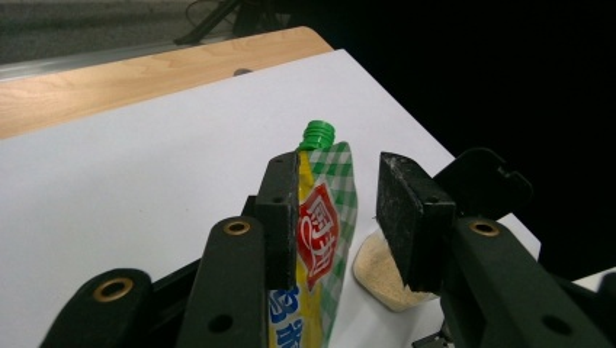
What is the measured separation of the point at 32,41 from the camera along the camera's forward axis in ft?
3.662

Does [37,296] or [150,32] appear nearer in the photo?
[37,296]

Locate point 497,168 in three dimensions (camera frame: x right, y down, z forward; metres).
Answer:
(0.175, -0.005, 0.289)

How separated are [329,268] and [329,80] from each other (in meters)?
0.454

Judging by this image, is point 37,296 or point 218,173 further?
point 218,173

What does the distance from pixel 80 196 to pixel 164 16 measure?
4.970 ft

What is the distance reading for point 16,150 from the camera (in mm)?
260

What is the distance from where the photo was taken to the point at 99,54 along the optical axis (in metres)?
1.199

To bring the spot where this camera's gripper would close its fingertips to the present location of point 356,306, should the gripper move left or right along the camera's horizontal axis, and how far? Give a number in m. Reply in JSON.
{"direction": "right", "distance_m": 0.040}

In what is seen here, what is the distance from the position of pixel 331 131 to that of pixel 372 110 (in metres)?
0.396

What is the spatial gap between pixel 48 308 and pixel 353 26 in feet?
2.600

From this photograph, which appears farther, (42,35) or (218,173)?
(42,35)

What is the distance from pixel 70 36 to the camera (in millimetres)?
1192

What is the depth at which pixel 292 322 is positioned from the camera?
12.0 centimetres

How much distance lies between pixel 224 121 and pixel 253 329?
13.96 inches

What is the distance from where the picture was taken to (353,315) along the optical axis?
314 millimetres

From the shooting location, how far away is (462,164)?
11.83 inches

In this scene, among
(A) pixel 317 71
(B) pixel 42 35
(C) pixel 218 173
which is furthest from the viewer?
(B) pixel 42 35

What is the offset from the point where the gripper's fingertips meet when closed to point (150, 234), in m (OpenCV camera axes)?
(-0.146, 0.050, 0.159)

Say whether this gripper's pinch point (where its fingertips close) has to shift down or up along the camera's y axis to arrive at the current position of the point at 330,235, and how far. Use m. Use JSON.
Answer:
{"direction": "down", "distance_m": 0.020}

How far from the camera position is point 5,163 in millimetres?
250

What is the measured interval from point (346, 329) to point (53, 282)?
0.800ft

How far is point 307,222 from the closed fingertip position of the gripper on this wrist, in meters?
0.023

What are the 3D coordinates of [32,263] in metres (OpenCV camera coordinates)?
(-0.196, 0.064, 0.223)

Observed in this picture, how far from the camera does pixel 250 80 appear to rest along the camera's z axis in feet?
1.449

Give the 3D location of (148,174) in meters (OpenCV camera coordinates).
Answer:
(-0.152, 0.001, 0.299)

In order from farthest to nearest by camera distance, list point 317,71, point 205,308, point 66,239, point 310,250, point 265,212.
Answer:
point 317,71
point 66,239
point 310,250
point 265,212
point 205,308
